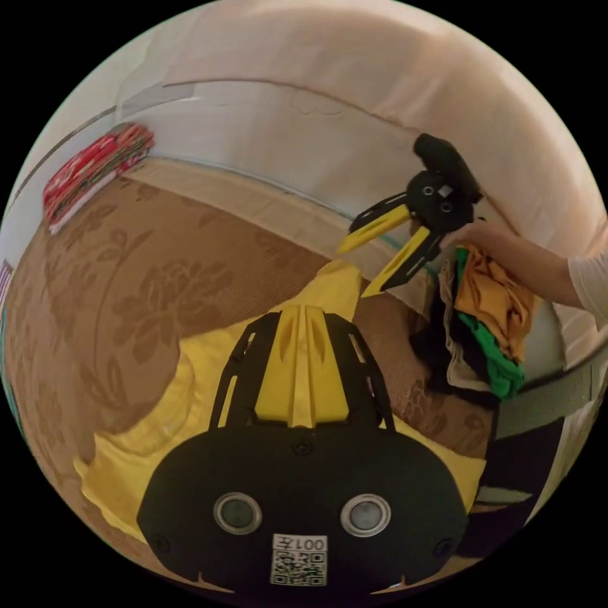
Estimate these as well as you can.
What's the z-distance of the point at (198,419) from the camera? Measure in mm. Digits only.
205
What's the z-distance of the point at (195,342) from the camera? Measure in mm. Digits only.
249
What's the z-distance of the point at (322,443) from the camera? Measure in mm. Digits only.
48
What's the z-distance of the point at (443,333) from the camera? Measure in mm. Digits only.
322
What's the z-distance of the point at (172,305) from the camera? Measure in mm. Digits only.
267
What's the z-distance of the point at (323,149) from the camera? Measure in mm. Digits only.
347
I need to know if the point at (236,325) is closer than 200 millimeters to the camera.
No.
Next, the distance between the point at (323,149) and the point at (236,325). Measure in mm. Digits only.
466
